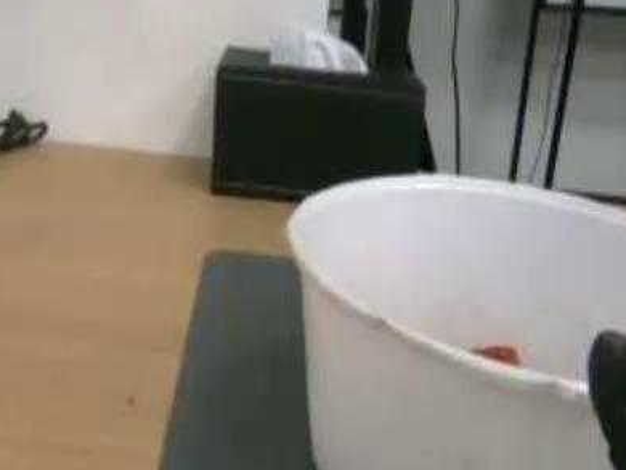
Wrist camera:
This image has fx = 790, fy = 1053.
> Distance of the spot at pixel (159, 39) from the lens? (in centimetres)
I'd say 87.1 cm.
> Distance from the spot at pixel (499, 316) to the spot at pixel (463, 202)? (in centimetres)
It comes to 5.6 cm.
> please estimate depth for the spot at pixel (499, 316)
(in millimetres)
The spot at pixel (499, 316) sits about 482 mm away.
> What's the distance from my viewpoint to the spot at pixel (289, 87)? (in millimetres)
About 755 mm.
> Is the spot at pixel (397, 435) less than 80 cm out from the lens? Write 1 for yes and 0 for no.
1
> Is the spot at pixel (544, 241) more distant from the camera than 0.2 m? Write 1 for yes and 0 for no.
1
